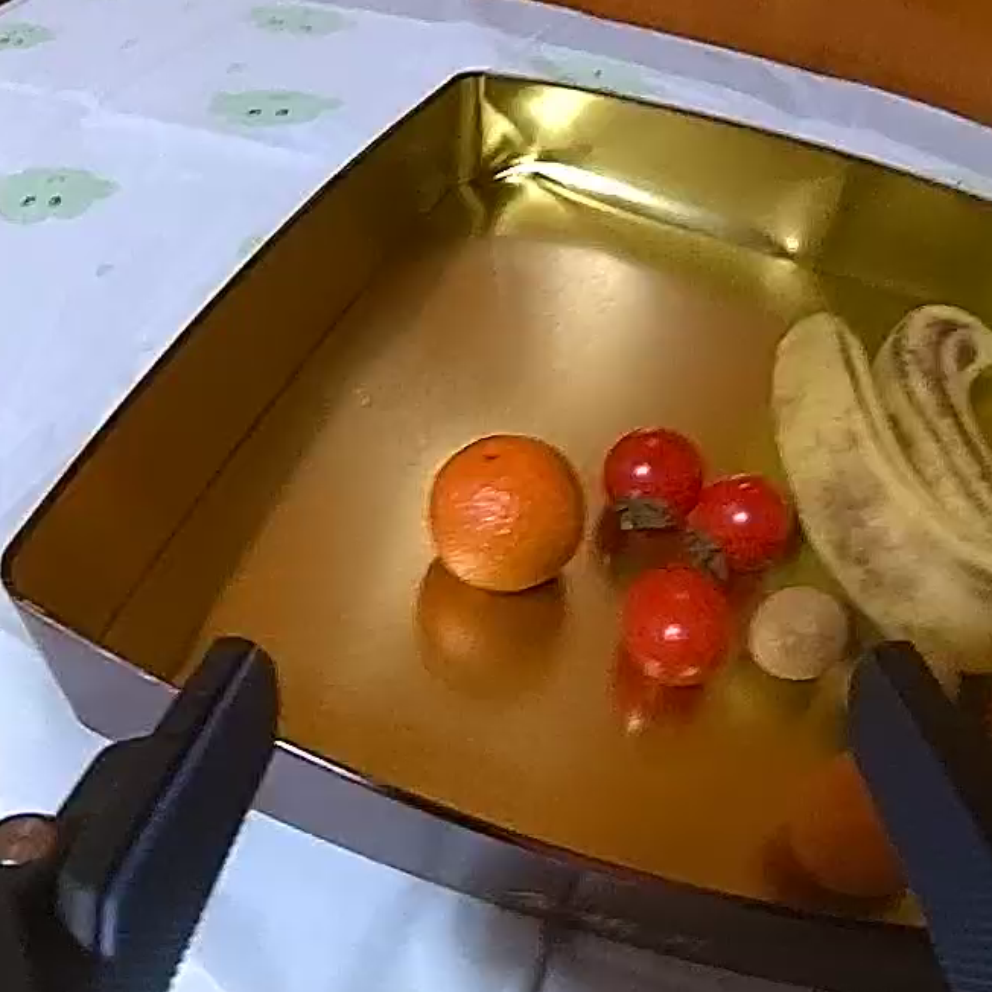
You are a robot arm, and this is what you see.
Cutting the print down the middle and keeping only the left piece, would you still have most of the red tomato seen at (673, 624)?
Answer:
no
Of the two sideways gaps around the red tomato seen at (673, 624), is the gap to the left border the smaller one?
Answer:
no
